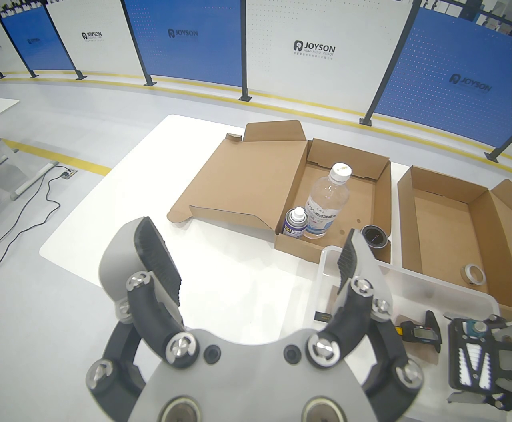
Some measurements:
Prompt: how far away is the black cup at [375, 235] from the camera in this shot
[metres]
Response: Roughly 0.365 metres.

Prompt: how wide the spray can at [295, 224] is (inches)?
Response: Roughly 1.6 inches.

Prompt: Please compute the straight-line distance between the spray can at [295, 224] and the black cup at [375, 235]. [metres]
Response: Roughly 0.163 metres.

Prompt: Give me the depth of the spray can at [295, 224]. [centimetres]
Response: Roughly 34.3 centimetres.

